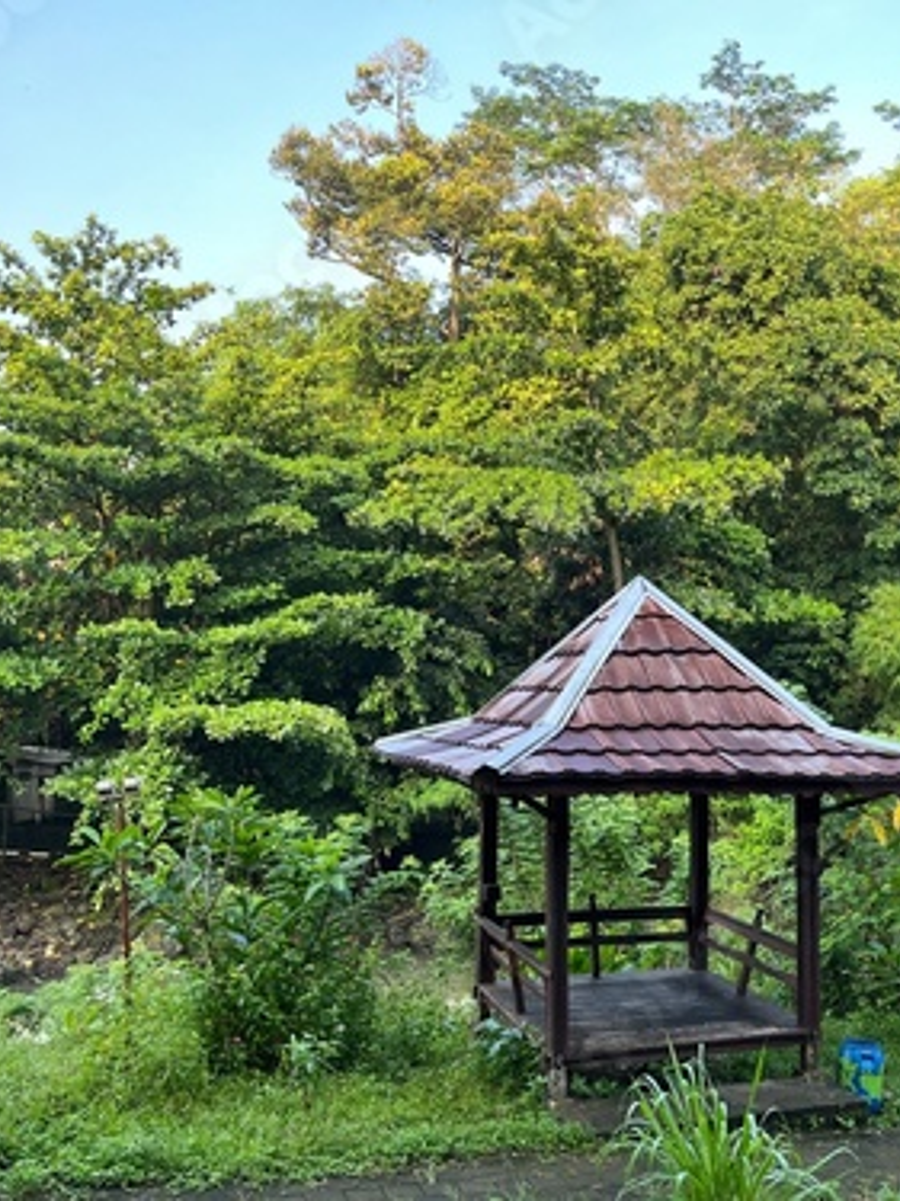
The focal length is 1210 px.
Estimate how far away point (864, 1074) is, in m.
5.32
